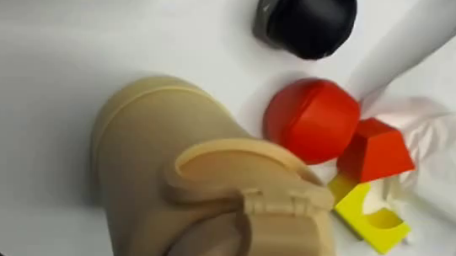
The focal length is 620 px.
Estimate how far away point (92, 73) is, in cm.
40.5
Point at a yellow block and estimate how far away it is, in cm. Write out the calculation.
Position in the image: (381, 227)
Opposite edges: (334, 178), (396, 244)
Span in the image = sqrt((396 - 334)^2 + (244 - 178)^2) = 91 px
Physical span: about 6.8 cm
Distance from the camera = focal length * physical span / span in the image = 620 * 6.8 / 91 = 46.3 cm
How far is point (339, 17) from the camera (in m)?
0.37
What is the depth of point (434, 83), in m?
0.41
